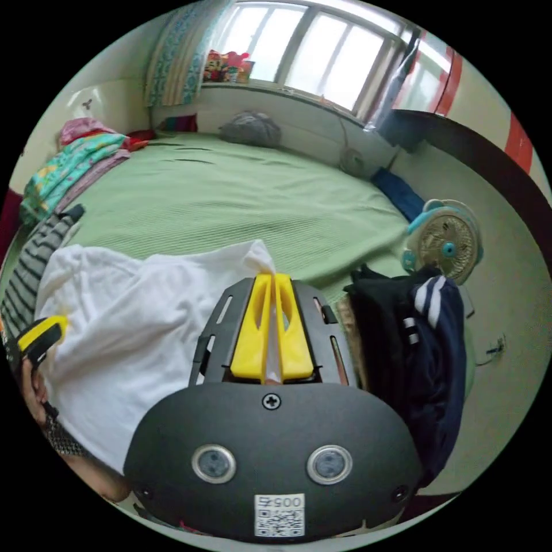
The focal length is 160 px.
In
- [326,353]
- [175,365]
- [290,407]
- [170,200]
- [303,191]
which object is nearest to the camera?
[290,407]

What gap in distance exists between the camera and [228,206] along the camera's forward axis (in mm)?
324

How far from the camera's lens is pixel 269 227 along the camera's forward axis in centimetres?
31.4

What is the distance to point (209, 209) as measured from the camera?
304 millimetres

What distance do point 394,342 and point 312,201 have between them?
1.424 ft

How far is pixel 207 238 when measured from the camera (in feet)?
0.851

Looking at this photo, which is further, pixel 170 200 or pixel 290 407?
pixel 170 200

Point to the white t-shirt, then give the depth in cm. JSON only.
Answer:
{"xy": [144, 322], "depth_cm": 14.5}

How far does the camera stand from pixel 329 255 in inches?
12.26

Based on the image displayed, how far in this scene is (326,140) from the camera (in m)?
0.850

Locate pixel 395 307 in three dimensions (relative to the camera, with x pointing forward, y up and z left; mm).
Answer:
(163, -35, -145)

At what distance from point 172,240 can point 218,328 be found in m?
0.235

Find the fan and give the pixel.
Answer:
(445,238)

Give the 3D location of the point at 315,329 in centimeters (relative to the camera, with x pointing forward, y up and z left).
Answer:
(7.5, -2.5, -1.9)

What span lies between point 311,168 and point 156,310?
0.896 metres

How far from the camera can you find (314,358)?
0.208ft

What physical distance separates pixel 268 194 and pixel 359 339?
0.402m

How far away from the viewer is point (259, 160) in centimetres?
60.3

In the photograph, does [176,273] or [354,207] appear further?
[354,207]
